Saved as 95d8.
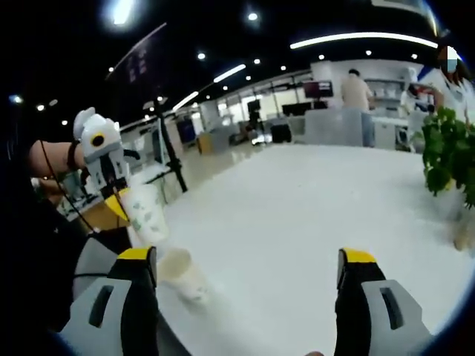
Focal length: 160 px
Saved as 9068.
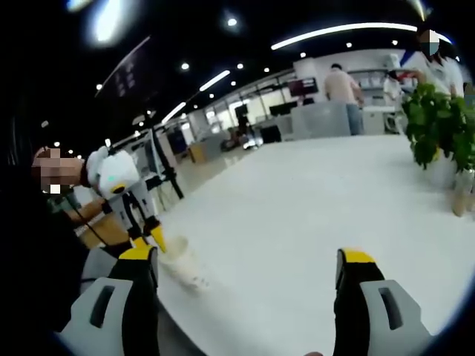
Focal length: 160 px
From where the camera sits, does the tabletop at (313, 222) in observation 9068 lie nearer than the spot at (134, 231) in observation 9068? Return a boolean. false
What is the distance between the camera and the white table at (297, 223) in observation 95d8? Looks like 0.395 m.
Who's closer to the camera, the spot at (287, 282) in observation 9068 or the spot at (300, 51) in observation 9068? The spot at (287, 282) in observation 9068 is in front.
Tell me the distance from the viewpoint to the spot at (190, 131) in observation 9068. Looks like 5.584 m.
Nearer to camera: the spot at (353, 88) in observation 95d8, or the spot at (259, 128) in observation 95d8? The spot at (353, 88) in observation 95d8 is nearer the lens.
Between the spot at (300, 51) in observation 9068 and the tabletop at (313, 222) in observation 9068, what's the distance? I'd say 5.291 m.
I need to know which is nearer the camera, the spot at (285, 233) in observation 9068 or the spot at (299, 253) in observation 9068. The spot at (299, 253) in observation 9068 is closer to the camera.
